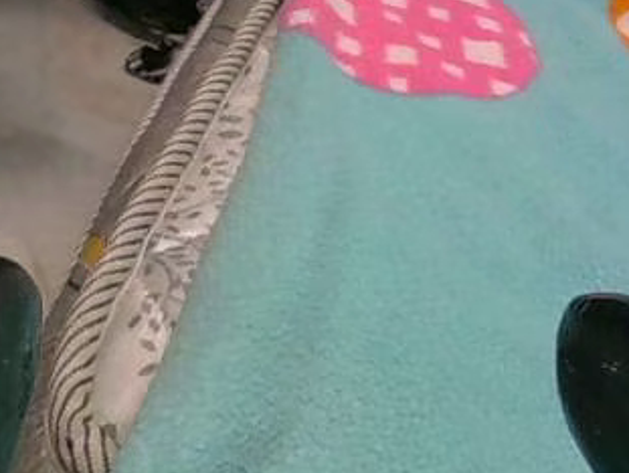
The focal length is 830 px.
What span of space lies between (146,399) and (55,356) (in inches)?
1.40

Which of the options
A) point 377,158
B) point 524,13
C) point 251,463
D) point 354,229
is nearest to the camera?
point 251,463

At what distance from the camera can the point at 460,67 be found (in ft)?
1.082

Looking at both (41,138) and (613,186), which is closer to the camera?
(613,186)

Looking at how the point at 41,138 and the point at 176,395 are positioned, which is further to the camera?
the point at 41,138

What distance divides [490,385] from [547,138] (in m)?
0.126

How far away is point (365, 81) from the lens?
0.305 meters

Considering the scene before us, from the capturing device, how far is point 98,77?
94.4 cm

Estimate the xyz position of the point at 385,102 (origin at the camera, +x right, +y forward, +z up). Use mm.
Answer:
(25, 298, 48)

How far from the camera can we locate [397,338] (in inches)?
8.53

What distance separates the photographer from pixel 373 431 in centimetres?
19.3

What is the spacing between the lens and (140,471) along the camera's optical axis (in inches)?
6.57

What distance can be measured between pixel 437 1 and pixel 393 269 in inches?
7.09

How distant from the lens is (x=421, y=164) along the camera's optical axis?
27.6 centimetres

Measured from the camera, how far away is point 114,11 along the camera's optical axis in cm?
104.7

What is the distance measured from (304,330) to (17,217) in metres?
0.652

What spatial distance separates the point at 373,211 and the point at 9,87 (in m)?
0.755

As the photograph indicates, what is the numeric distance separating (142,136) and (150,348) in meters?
0.119

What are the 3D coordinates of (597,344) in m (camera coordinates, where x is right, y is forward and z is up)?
(0.032, 0.096, -0.012)

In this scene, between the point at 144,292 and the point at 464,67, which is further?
the point at 464,67

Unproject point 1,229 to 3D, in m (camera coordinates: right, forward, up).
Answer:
(-0.304, 0.777, 0.007)

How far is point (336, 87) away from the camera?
29.5 centimetres

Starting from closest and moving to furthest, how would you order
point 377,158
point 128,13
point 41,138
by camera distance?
point 377,158 < point 41,138 < point 128,13
